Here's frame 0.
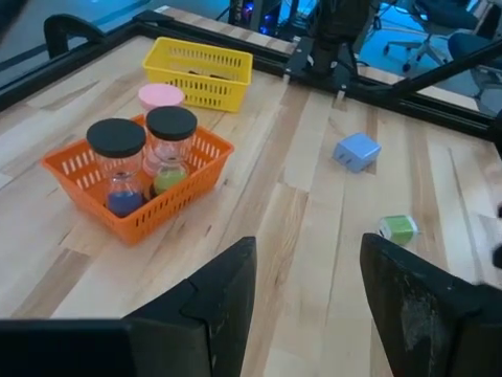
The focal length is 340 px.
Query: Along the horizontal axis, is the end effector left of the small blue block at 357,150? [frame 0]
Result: yes
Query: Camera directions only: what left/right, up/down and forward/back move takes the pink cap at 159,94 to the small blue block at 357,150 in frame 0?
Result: right: 23.0 centimeters, down: 4.0 centimeters and forward: 13.6 centimeters
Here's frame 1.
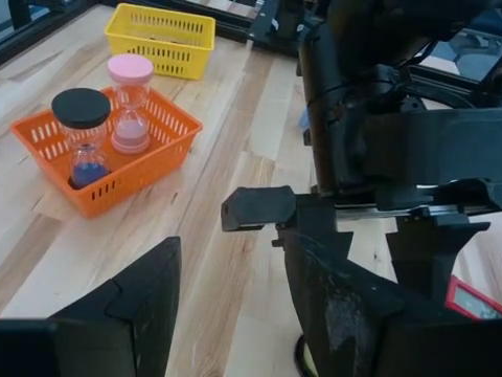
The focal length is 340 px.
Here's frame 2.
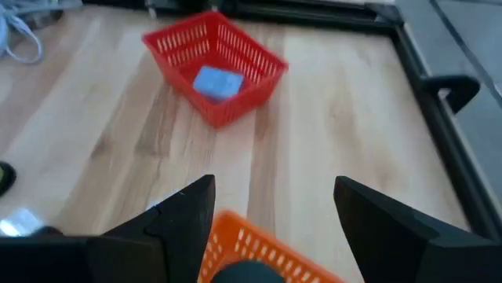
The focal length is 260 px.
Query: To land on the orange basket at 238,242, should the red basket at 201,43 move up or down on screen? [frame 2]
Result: down
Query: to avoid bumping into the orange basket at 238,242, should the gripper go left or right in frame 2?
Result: right
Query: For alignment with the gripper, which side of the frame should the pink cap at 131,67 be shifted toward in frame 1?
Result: right
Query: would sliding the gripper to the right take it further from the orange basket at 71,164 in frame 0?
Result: yes
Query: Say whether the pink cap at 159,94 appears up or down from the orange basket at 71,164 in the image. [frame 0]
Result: up
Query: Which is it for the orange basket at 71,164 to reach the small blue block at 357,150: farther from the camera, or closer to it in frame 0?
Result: farther
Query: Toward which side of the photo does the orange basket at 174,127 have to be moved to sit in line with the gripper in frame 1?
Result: right
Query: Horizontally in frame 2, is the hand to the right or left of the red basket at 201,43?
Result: right
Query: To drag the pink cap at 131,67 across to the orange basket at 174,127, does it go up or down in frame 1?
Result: down
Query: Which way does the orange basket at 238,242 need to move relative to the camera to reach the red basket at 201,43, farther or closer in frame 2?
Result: farther
